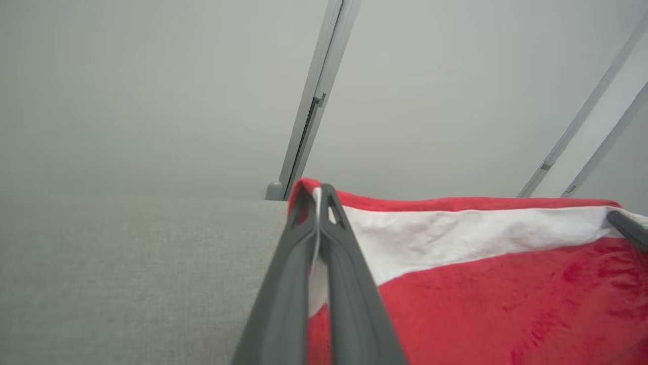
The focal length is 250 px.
The offset in depth of the point at (311, 140) relative to the point at (188, 101) is 15.1 cm.
Looking at the point at (71, 243) and the point at (361, 138), the camera sits closer to the point at (71, 243).
The direct distance between the point at (190, 282) and the point at (71, 243) works out to 11.6 cm.
Ranking the point at (190, 282) and the point at (480, 93) by depth, the farther comes out as the point at (480, 93).
The straight-line distance between the point at (185, 95) and the point at (480, 93) is 82.4 cm.
Looking through the camera, the point at (185, 95) is about 50.6 cm away.
As the crow flies, the point at (361, 138) to the point at (188, 101) is 44.1 cm.
